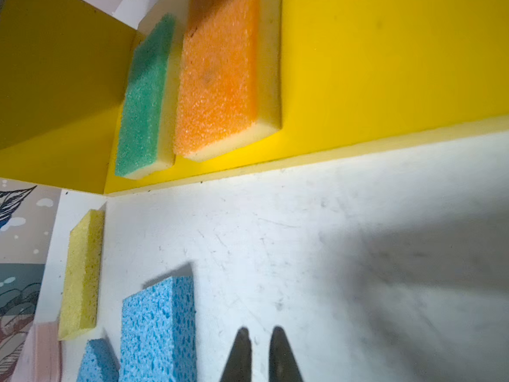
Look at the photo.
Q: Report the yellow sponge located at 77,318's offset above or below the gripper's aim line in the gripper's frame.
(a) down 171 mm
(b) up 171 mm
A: a
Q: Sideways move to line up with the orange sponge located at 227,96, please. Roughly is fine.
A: Left 14 mm.
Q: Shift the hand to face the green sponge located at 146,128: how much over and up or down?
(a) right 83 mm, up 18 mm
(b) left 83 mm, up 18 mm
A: b
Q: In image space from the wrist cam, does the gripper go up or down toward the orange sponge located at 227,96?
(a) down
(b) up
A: b
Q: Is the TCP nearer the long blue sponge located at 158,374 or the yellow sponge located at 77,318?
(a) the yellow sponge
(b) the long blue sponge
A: b
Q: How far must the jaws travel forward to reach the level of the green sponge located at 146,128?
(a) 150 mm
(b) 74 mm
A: a
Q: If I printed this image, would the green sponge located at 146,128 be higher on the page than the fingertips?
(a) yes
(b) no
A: a
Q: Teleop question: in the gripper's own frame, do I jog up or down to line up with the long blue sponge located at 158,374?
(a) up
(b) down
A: b
